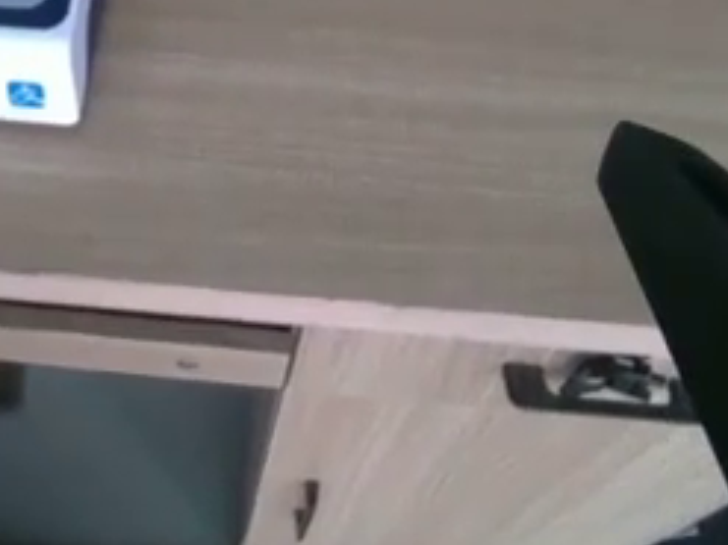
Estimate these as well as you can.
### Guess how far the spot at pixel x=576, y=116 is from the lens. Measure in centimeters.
It's roughly 50.6 cm from the lens.

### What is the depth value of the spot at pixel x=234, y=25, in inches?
It's roughly 19.5 in from the lens.

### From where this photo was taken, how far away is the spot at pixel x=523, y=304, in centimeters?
Approximately 44.5 cm.

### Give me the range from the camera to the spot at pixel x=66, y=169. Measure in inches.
I'd say 17.1 in.

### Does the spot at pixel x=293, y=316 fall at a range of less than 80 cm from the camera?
yes

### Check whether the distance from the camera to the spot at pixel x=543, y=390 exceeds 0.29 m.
yes

